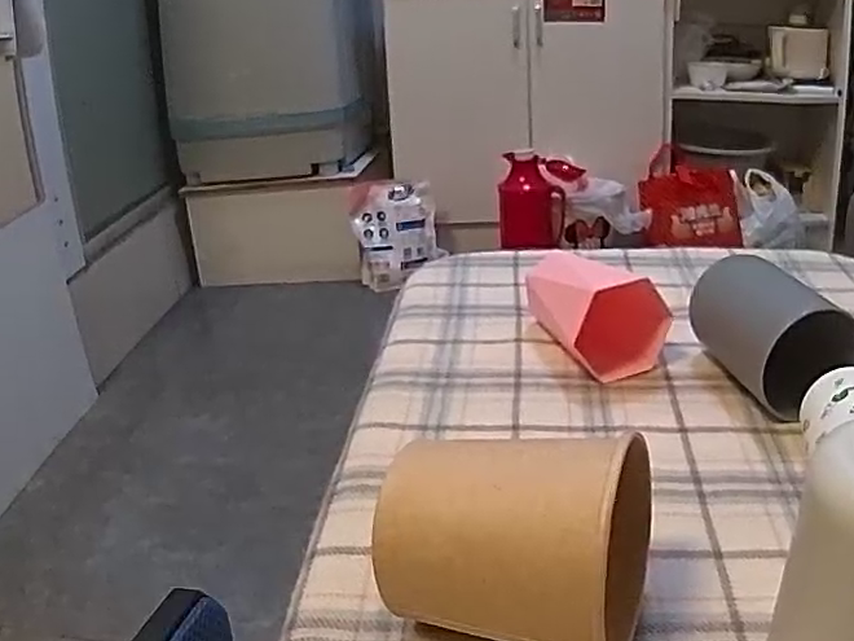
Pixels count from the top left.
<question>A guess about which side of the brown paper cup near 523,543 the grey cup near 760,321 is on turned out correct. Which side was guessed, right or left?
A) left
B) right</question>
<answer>B</answer>
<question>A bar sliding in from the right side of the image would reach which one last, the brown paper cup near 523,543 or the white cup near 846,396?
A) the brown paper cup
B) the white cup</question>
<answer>A</answer>
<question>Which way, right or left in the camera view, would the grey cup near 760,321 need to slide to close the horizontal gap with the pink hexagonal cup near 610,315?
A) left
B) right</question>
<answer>A</answer>
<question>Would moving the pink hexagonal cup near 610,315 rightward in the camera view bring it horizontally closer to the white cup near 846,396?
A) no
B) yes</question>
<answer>B</answer>
